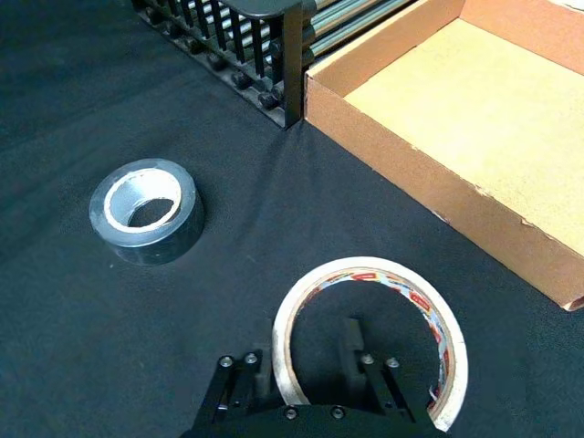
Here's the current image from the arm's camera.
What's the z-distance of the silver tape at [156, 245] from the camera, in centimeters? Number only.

18.7

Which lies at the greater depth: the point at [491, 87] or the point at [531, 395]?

point at [491, 87]

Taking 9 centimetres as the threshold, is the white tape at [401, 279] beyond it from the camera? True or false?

true

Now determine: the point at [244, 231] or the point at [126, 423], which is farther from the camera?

point at [244, 231]

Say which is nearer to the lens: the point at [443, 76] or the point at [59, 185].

point at [59, 185]

